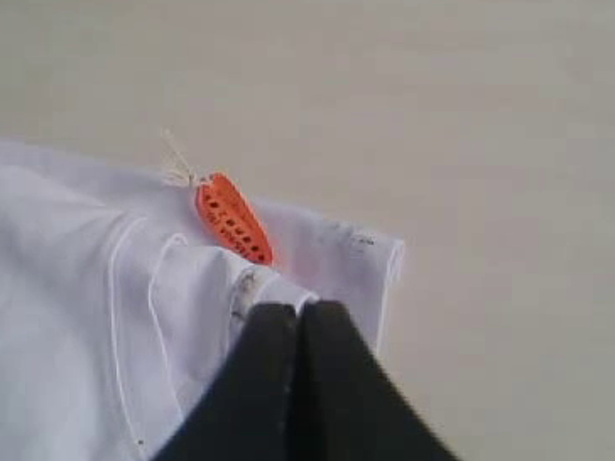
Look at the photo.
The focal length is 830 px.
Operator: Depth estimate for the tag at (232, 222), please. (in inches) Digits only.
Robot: 13.4
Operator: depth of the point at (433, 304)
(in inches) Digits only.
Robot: 13.1
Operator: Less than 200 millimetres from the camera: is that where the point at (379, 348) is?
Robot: no
